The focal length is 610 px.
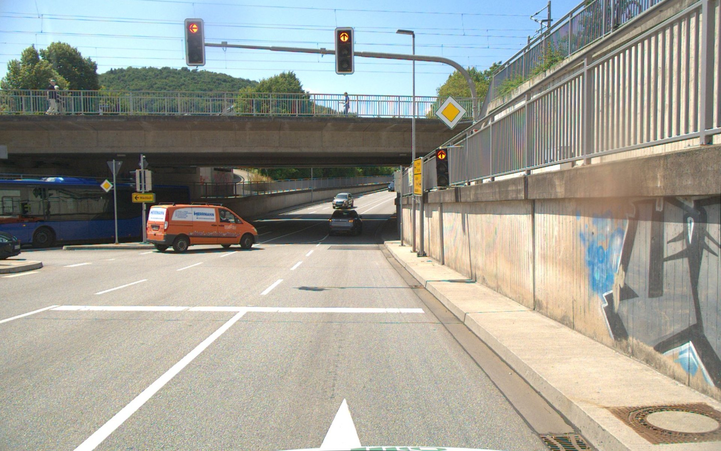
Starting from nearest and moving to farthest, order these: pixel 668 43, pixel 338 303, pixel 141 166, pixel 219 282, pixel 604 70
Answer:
1. pixel 668 43
2. pixel 604 70
3. pixel 338 303
4. pixel 219 282
5. pixel 141 166

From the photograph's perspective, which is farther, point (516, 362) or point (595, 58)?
point (595, 58)

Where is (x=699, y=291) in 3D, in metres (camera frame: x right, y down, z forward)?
(2.74, 0.55, 4.99)

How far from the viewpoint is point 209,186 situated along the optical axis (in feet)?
156

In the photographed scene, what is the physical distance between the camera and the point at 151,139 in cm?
3429

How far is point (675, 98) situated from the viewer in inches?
210

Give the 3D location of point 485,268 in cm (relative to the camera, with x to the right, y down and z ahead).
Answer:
(252, 95, 1285)

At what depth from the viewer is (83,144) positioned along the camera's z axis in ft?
110

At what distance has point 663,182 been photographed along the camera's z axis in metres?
5.23

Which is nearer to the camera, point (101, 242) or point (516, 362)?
point (516, 362)

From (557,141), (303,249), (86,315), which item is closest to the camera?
(557,141)

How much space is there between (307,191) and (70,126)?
46.8 metres

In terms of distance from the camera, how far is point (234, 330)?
8.23 m

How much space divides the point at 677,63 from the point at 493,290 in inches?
267

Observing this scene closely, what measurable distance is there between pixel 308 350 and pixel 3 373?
3144 millimetres

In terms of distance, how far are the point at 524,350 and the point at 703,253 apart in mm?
2173

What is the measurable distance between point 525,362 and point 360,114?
32.0 meters

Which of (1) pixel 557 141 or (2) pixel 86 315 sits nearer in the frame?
(1) pixel 557 141

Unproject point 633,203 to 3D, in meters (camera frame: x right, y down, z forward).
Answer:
(2.66, -0.18, 6.04)

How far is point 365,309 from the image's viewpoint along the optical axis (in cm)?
1025

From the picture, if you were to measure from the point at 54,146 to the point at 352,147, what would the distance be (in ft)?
54.3

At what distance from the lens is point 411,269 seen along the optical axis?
17717 mm

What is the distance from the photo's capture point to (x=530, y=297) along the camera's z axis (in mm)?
9523
